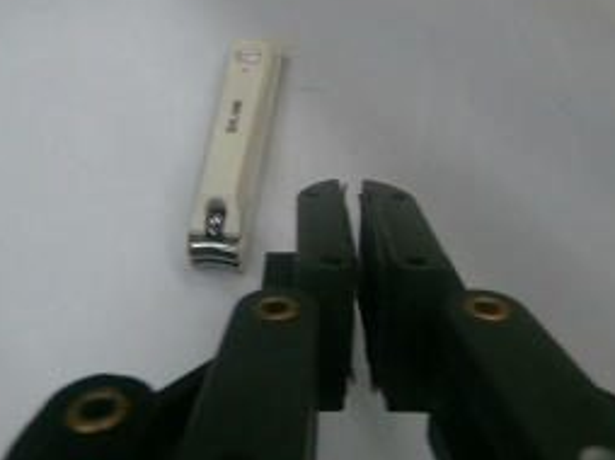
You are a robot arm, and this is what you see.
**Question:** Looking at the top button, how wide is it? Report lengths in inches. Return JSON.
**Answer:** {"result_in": null}

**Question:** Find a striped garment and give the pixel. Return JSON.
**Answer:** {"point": null}

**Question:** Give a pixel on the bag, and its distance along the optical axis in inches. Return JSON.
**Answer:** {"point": null, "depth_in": null}

